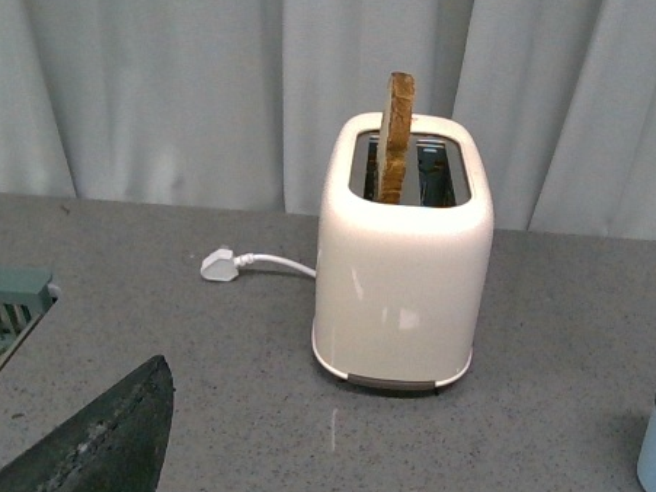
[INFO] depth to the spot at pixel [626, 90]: 0.601 metres
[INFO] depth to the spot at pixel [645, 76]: 0.591 metres
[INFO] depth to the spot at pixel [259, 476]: 0.405 metres
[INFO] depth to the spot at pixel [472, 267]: 0.413 metres
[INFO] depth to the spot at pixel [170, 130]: 0.715 metres
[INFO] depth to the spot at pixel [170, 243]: 0.675 metres
